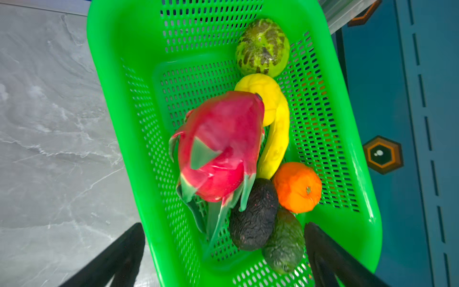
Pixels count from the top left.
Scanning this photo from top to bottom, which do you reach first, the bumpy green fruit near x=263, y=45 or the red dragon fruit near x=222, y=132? the bumpy green fruit
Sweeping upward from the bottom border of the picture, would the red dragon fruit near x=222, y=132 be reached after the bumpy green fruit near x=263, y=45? no
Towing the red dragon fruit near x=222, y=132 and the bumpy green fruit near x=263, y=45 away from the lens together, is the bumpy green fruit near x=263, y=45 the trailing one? no
